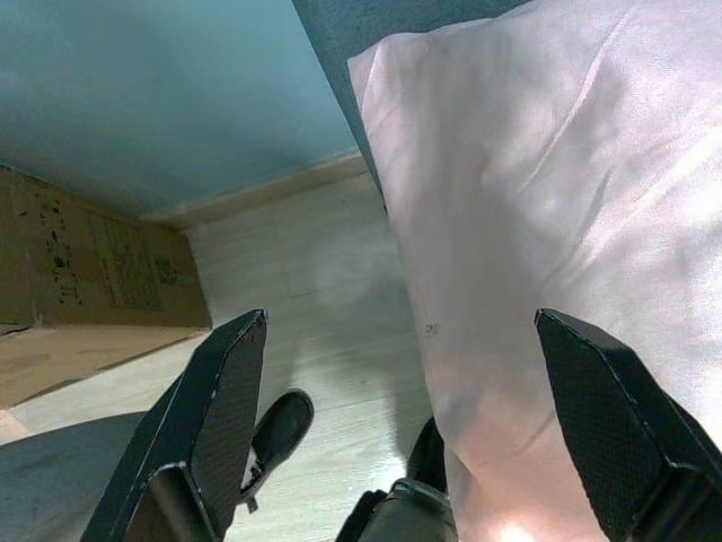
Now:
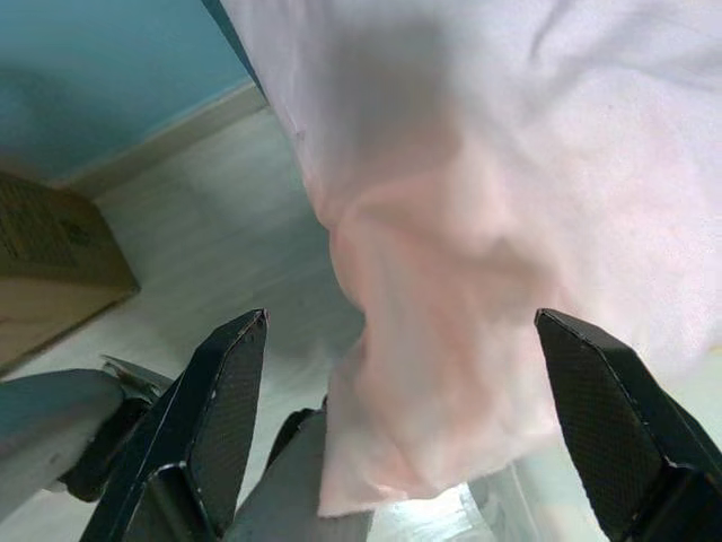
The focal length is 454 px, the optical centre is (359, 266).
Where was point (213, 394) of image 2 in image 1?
on the gripper
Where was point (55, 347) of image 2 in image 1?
[124, 365]
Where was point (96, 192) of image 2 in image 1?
[190, 225]
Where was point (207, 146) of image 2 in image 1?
[302, 200]
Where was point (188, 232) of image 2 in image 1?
[268, 282]
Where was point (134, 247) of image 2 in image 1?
[214, 286]
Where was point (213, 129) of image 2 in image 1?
[312, 185]
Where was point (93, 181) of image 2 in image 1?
[189, 216]
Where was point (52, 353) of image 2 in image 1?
[120, 371]
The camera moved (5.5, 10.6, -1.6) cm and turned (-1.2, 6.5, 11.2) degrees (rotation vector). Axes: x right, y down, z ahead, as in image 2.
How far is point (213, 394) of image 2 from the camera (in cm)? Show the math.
In image 1: it moves with the camera, so can't triangulate
Depth ≈ 7.6 cm
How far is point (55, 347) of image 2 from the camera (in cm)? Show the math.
In image 1: (124, 365)
Lens distortion: small
Corrected for the turn = (124, 365) rotated by (1.2, -6.5, -11.2) degrees = (81, 413)
Shift in y = 413 - 347 = 66 px
Pixels from centre = 413 - 266 = 147 px
Depth = (focal length × move down - pixels from centre × move ahead) / shift = (454 × 10.6 - 147 × (-1.6)) / 66 = (4812.4 - (-235.2)) / 66 = 5047.6 / 66 = 76.5 cm
